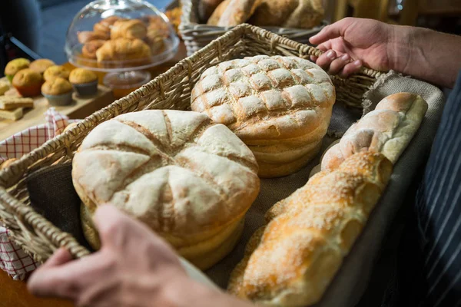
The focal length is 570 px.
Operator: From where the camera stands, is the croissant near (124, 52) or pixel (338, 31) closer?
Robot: Pixel (338, 31) is closer.
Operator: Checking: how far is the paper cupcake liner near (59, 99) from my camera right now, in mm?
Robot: Looks like 1155 millimeters.
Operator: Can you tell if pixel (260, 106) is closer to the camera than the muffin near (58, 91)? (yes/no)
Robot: Yes
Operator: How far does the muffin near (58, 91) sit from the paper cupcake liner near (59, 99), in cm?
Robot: Straight line: 1.6 centimeters.
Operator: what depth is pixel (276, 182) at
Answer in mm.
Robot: It's about 859 millimeters away.
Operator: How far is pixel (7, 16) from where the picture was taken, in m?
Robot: Roughly 1.495 meters from the viewpoint.
